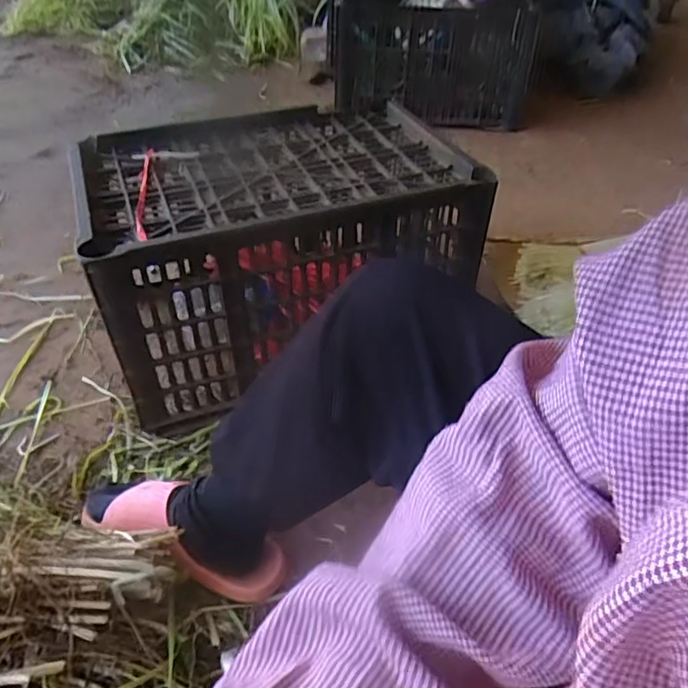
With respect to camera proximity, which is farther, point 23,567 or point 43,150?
point 43,150

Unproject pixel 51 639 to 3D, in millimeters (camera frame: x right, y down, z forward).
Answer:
(-252, 255, 508)

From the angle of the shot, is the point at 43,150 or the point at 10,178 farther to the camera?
the point at 43,150

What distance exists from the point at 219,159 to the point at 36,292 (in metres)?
0.442

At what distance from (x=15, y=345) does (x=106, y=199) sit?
1.107 feet

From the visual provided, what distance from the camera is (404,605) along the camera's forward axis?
0.242 m

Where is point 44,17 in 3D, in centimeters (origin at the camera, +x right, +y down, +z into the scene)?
(-108.6, -118.4, 213.4)

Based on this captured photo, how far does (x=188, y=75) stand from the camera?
2025mm

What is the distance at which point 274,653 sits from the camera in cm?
26.6

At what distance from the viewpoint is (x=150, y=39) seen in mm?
1956

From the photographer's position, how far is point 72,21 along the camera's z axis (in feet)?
6.904

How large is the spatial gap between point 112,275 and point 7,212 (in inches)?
32.81

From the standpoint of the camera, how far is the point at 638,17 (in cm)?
211.7

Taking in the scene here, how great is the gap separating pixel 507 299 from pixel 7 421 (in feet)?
2.535

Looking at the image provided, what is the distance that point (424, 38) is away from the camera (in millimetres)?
1401

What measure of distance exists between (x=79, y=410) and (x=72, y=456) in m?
0.082

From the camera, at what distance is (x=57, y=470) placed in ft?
2.434

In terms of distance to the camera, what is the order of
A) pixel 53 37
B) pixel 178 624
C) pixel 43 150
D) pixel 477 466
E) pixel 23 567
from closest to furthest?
pixel 477 466
pixel 23 567
pixel 178 624
pixel 43 150
pixel 53 37

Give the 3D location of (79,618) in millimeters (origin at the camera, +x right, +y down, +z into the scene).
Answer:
(-228, 237, 508)

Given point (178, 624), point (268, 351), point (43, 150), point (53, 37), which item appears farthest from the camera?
point (53, 37)

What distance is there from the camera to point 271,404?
0.487 metres

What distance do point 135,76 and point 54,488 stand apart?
1532mm
